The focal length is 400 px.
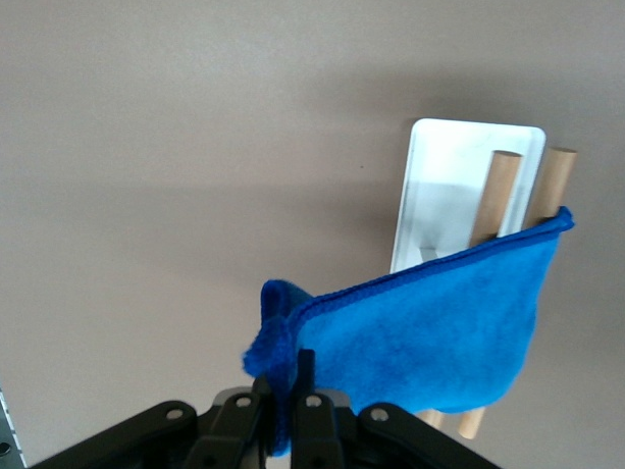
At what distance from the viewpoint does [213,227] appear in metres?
0.39

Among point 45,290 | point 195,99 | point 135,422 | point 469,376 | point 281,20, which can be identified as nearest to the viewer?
point 135,422

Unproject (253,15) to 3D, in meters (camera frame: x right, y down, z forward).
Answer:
(-0.048, -0.177, 0.319)

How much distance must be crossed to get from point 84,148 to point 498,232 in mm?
368

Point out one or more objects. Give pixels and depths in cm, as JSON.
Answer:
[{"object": "white tray", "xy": [430, 172], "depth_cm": 34.0}, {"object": "towel", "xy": [430, 331], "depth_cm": 21.8}]

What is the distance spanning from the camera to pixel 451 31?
1.007 feet

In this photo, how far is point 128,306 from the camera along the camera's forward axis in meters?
0.44

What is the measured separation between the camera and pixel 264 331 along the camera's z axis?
149 mm

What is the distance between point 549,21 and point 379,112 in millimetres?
139

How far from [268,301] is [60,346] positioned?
430 mm

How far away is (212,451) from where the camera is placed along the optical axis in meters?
0.09

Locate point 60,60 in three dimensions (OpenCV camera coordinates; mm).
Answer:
(-224, -155, 350)

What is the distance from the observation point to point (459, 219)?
0.35m

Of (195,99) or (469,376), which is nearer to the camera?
(469,376)

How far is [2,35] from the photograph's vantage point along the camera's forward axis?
0.35 m

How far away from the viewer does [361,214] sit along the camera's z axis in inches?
14.50

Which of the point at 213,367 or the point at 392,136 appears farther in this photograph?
the point at 213,367

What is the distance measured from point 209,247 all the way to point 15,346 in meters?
0.30
